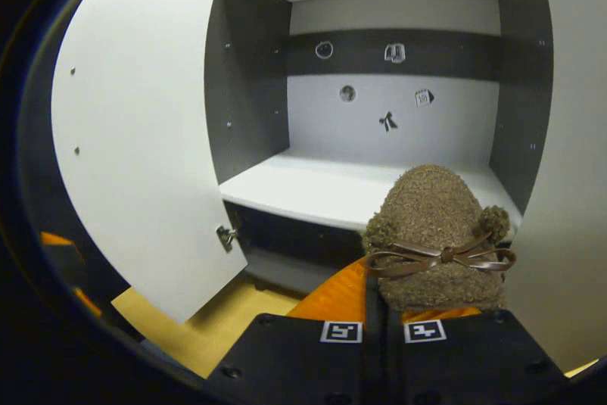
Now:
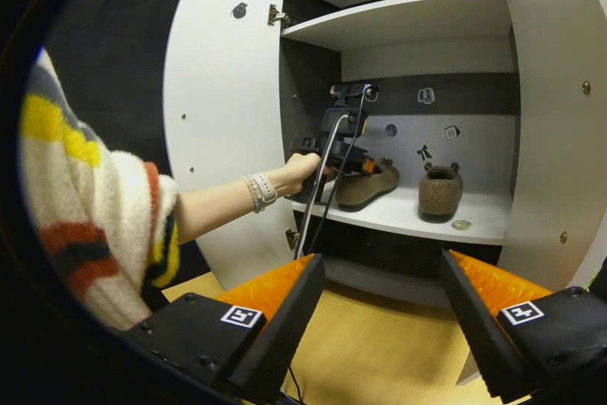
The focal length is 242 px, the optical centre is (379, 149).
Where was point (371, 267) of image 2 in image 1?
[330, 268]
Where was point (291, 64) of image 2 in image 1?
[229, 8]
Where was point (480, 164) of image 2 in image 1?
[455, 136]
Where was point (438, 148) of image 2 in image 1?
[406, 116]
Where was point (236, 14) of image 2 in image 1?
out of view
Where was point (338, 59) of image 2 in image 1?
[288, 10]
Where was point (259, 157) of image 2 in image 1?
[173, 128]
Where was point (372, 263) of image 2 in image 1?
[330, 262]
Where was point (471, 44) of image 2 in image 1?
[455, 0]
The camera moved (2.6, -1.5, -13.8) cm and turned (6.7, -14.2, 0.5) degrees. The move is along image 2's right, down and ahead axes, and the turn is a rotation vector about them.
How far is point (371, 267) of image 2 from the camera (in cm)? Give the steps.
Same point in image 1: (330, 268)
Lens distortion: too large to triangulate
Depth by eye ≈ 54.9 cm
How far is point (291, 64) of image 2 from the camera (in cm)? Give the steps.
Same point in image 1: (229, 8)
Lens distortion: too large to triangulate
Depth by eye ≈ 52.7 cm
